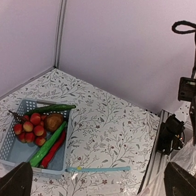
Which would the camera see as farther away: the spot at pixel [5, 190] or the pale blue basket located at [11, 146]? pale blue basket located at [11, 146]
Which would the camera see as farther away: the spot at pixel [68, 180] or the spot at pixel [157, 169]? spot at pixel [157, 169]
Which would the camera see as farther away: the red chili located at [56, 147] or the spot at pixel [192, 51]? spot at pixel [192, 51]
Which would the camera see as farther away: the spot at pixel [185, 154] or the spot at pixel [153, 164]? spot at pixel [153, 164]
